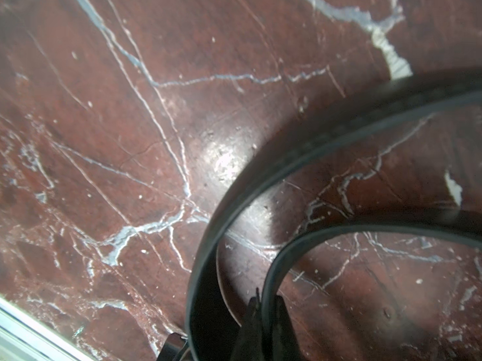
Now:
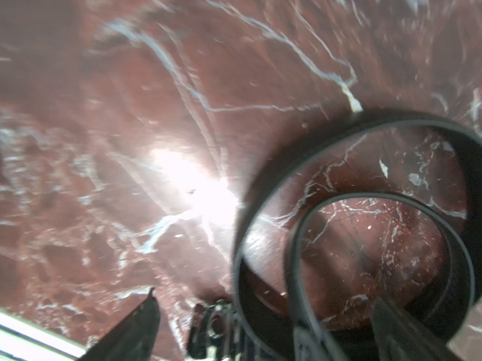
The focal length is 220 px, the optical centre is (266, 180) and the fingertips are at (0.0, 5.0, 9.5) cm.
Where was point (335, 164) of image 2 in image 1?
[359, 176]
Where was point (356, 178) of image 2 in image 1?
[398, 201]
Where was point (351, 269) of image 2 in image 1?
[384, 334]
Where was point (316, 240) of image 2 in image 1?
[326, 285]
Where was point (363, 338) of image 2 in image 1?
out of view
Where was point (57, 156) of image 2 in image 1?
[5, 145]
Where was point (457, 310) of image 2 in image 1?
out of view
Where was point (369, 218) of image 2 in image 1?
[419, 267]
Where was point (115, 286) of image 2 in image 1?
[89, 294]
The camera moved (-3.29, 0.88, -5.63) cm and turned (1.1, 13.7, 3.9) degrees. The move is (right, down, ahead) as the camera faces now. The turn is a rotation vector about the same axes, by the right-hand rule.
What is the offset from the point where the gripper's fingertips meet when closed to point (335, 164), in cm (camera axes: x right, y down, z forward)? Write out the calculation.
Same point in image 1: (359, 176)
Lens distortion: small
Corrected for the turn = (359, 176) rotated by (-1.1, -13.7, -3.9) degrees = (301, 176)
Disparity in x = 301 - 335 = -34 px
Pixels from centre = 301 - 266 = 35 px
Depth = (focal length * move right - pixels from centre * move ahead) / disparity = (220 * (-3.29) - 35 * (-5.63)) / (-34) = (-723.8 - (-197.05)) / (-34) = -526.75 / (-34) = 15.5 cm
Right of the camera = (x - centre x) * depth / focal length = (335 - 266) * 15.5 / 220 = 4.9 cm
Down from the camera = (y - centre y) * depth / focal length = (164 - 180) * 15.5 / 220 = -1.1 cm
Offset = (right, down, depth) - fingertips = (4.9, -1.1, 15.5) - (0.0, 5.0, 9.5) = (4.9, -6.1, 6.0) cm
Is that point where the fingertips would close? no
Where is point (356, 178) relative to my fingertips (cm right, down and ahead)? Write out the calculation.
Same point in image 1: (398, 201)
Lens distortion: small
Corrected for the turn = (398, 201) rotated by (-1.1, -13.7, -3.9) degrees = (336, 196)
Disparity in x = 336 - 356 = -20 px
Pixels from centre = 336 - 266 = 70 px
Depth = (focal length * move right - pixels from centre * move ahead) / disparity = (220 * (-3.29) - 70 * (-5.63)) / (-20) = (-723.8 - (-394.1)) / (-20) = -329.7 / (-20) = 16.5 cm
Right of the camera = (x - centre x) * depth / focal length = (356 - 266) * 16.5 / 220 = 6.8 cm
Down from the camera = (y - centre y) * depth / focal length = (178 - 180) * 16.5 / 220 = -0.1 cm
Offset = (right, down, depth) - fingertips = (6.8, -0.1, 16.5) - (0.0, 5.0, 9.5) = (6.8, -5.1, 7.0) cm
Is that point where the fingertips would close? no
